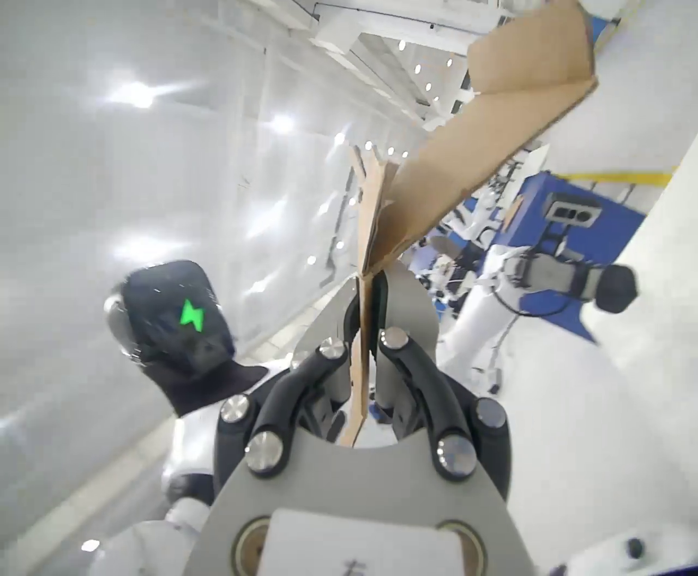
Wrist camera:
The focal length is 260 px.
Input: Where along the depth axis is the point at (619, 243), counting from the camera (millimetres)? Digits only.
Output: 1058
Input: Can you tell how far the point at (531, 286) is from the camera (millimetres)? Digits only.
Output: 375
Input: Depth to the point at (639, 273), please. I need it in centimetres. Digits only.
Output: 54.9
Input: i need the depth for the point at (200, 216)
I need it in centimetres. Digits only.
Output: 376.4
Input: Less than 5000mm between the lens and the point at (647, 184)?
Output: yes
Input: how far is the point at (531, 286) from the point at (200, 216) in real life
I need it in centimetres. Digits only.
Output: 436.1
